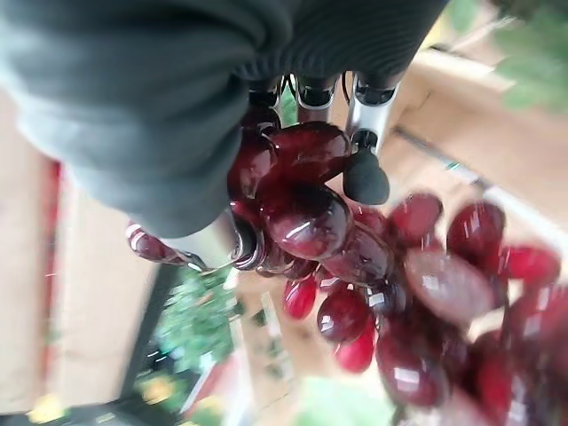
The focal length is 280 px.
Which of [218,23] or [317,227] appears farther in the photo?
[317,227]

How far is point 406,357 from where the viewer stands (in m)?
0.107

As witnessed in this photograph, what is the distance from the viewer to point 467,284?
102 millimetres

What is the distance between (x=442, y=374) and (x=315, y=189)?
0.268 ft

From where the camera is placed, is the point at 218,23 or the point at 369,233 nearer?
the point at 218,23

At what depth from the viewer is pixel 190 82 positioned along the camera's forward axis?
0.158 feet

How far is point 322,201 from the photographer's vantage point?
0.088m

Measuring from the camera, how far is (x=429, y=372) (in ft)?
0.334

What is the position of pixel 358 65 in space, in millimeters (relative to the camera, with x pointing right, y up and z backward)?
(24, 43, -75)

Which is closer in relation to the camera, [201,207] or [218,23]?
[218,23]

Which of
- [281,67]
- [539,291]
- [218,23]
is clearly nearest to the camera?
[218,23]

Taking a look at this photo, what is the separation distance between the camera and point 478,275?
10.5 centimetres

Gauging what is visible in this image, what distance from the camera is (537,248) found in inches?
4.20

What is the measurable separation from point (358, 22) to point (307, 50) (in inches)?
0.46

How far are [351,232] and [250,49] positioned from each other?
0.062 m

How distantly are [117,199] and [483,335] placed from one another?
0.133 m

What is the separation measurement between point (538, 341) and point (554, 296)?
1.6 centimetres

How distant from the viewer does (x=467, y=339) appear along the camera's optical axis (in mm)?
111

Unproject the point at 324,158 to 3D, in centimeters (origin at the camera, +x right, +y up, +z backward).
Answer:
(2.1, 2.6, -10.8)

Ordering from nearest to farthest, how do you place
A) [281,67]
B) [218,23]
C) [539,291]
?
[218,23], [281,67], [539,291]

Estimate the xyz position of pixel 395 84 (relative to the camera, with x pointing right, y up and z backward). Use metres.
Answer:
(0.046, 0.053, -0.105)

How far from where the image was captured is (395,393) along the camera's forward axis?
106 millimetres

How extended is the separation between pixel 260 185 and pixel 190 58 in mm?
60
